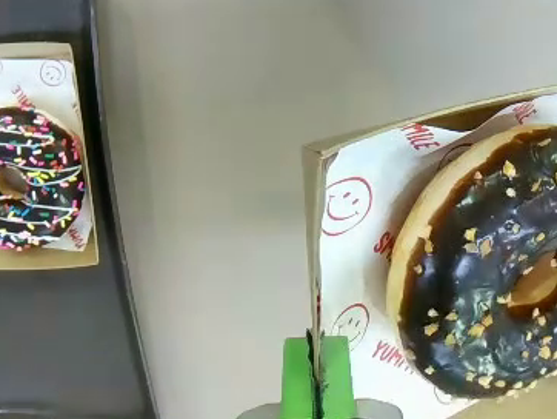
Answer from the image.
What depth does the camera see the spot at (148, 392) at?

About 42cm

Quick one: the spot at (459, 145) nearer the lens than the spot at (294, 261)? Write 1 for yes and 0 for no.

1

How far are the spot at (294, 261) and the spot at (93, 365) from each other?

About 19cm

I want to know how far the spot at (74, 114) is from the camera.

About 33cm

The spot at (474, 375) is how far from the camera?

About 15cm

